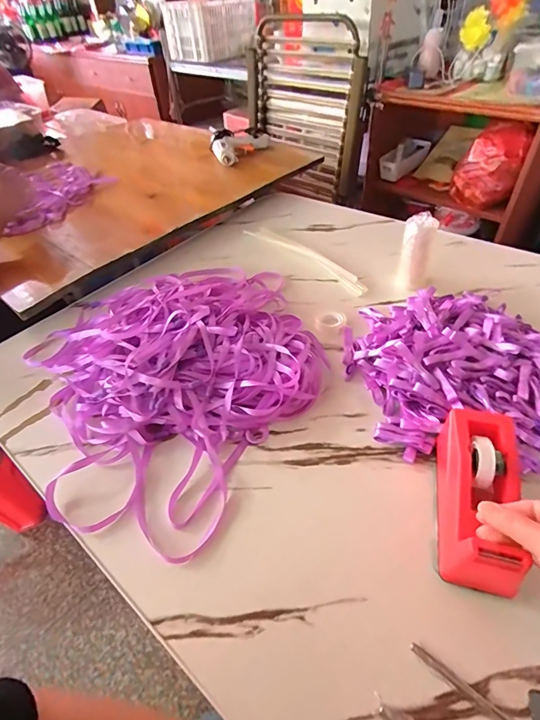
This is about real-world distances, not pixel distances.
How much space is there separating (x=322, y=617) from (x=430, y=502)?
0.510ft

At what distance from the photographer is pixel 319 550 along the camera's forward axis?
1.191ft

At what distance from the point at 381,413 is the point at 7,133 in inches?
55.34

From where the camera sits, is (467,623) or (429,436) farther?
(429,436)

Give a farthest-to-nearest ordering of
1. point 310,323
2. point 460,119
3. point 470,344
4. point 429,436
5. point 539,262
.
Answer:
point 460,119 → point 539,262 → point 310,323 → point 470,344 → point 429,436

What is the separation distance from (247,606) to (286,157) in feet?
3.749

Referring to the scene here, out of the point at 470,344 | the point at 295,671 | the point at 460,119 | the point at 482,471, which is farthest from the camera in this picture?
the point at 460,119

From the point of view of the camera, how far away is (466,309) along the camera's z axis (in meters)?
0.530

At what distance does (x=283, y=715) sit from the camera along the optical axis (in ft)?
0.923

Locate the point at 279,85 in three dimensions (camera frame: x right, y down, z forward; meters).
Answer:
(0.045, -1.272, 1.739)

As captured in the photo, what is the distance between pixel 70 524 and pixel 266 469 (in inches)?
8.40

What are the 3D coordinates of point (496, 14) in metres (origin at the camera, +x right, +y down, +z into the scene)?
(0.748, -1.141, 1.240)

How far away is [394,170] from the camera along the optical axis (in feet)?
5.412

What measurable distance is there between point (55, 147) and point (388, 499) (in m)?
1.466

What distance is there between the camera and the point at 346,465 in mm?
422

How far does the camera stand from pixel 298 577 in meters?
0.347

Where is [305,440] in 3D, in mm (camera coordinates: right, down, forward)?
(42, 96, 450)

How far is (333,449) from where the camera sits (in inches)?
17.21

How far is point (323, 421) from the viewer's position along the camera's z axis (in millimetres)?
466

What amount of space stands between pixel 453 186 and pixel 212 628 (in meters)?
1.663

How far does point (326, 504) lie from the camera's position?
1.292ft

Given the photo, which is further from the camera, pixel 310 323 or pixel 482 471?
pixel 310 323
